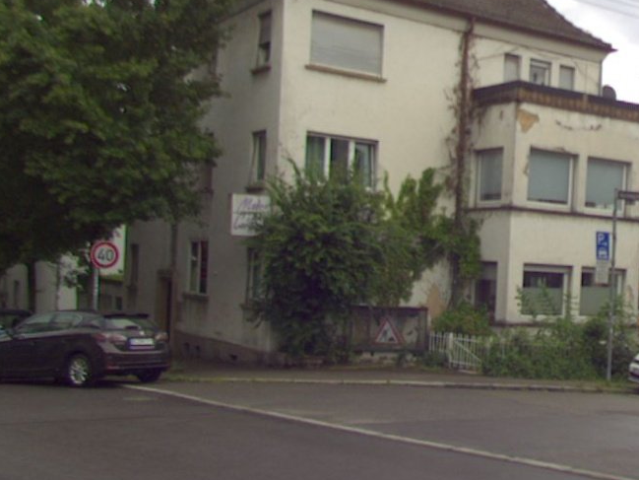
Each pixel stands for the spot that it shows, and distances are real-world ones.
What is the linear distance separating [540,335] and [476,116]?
6.39 meters

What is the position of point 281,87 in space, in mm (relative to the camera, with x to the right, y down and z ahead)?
(-839, -3563, 24562)

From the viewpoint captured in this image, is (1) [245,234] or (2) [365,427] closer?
(2) [365,427]

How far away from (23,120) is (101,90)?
174cm

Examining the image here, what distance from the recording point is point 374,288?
2330cm

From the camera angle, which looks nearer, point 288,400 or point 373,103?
point 288,400

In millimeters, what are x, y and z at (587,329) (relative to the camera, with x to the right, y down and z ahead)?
(6420, 2094, 22966)

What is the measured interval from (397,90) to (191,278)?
8.50 m

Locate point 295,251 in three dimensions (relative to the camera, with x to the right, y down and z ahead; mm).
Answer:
(-467, 271, 22852)

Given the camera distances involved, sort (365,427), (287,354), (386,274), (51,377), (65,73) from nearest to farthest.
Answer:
(365,427), (51,377), (65,73), (287,354), (386,274)

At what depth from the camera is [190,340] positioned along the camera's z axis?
96.2 ft

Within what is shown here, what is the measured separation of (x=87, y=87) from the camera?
23080 mm

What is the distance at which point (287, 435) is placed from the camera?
40.7 ft

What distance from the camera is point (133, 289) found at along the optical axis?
116 ft

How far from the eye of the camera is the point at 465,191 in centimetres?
2683

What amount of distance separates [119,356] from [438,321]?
8892 millimetres

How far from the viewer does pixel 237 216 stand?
24328mm

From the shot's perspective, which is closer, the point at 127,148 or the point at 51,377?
the point at 51,377

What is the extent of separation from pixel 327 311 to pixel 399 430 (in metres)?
10.6

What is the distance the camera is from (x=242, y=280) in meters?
26.2

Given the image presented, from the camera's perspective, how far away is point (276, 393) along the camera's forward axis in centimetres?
1785

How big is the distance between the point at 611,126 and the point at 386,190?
6589 millimetres

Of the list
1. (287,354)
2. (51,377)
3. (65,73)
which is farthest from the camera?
(287,354)
